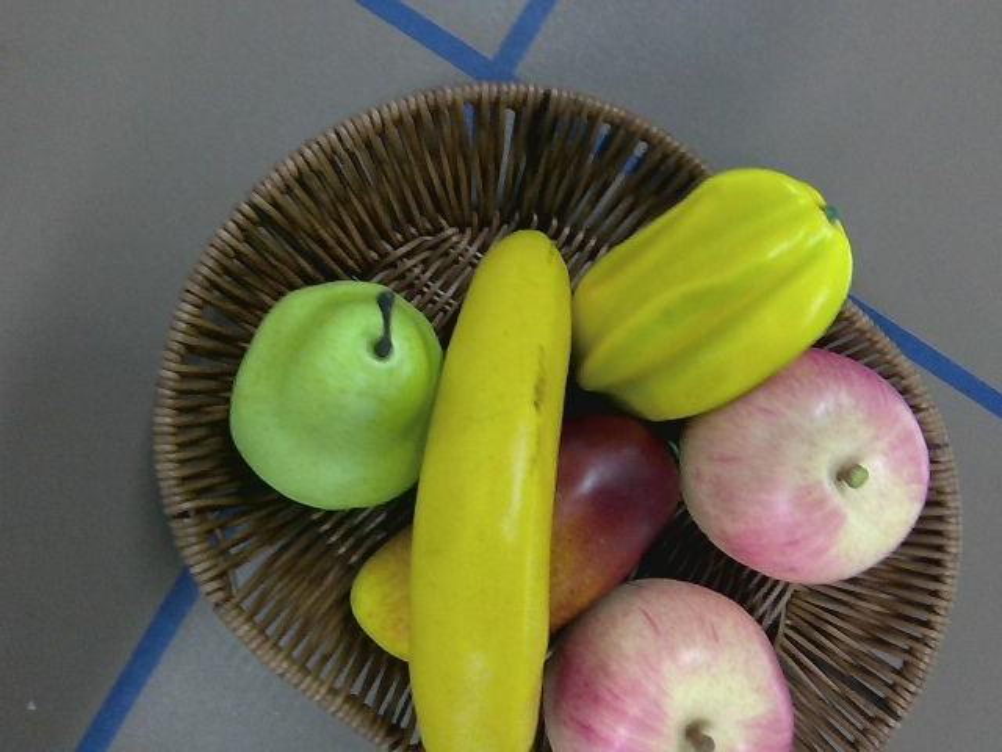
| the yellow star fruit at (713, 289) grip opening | 5.9 centimeters |
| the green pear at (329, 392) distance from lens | 20.1 centimeters |
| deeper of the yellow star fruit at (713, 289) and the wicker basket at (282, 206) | The wicker basket |
